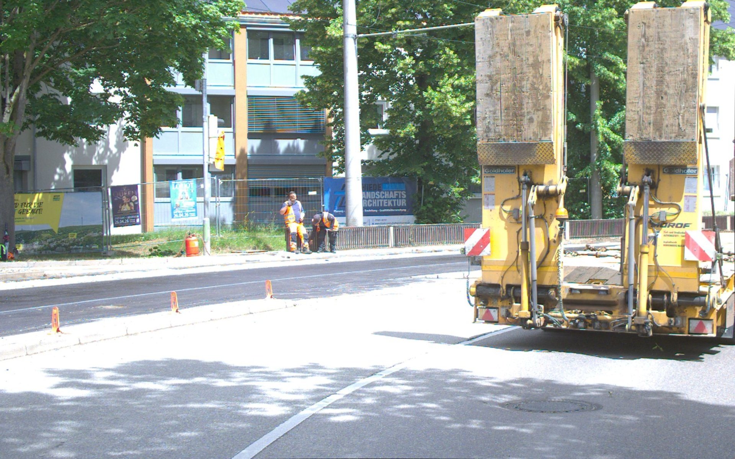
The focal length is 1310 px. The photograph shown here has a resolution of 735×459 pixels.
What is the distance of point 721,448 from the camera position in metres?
8.54

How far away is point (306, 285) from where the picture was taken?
22.9 meters

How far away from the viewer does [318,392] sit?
34.7 ft

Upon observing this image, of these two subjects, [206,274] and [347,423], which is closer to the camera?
[347,423]

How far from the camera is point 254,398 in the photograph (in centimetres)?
1019

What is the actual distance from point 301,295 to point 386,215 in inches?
847

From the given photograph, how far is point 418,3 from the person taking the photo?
4010 centimetres

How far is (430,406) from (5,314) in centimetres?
887

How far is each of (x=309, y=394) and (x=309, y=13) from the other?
34677 mm

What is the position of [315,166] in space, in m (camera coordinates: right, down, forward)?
(-1.92, -2.23, 50.54)

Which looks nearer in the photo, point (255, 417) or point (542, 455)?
point (542, 455)

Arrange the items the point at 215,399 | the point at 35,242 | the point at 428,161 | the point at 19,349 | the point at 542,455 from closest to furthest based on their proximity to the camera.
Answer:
the point at 542,455, the point at 215,399, the point at 19,349, the point at 35,242, the point at 428,161

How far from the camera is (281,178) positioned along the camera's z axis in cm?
5008

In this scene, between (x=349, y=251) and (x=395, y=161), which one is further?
(x=395, y=161)

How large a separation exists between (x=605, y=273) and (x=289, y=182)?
37.0m

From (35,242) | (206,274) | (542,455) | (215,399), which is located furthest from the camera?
(35,242)

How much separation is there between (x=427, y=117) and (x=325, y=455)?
3608 centimetres

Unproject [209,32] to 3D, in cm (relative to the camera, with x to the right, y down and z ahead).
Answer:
(-360, -442, 3031)

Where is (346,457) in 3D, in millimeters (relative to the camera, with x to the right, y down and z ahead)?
(-116, 1413, 8023)

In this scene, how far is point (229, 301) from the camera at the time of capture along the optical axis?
19571 millimetres

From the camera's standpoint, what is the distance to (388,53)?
42232 mm

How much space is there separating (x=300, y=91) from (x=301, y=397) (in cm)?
4059

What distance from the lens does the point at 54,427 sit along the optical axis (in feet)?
29.1
